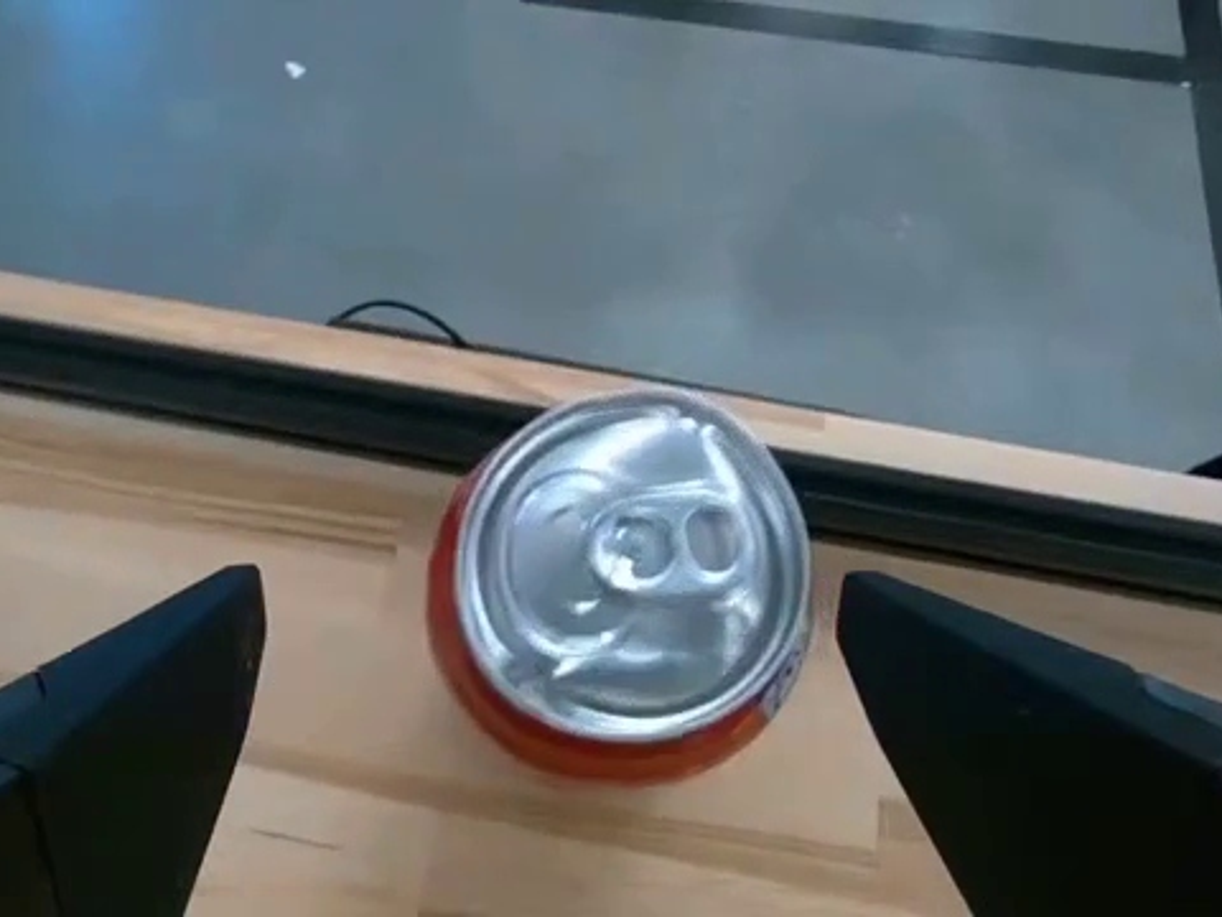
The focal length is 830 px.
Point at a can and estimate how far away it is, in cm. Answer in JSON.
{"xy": [622, 556], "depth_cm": 12.1}
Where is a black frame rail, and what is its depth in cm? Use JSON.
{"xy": [1126, 548], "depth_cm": 24.0}
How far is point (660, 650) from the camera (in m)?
0.118
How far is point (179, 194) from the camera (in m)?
1.411
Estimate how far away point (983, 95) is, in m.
1.448
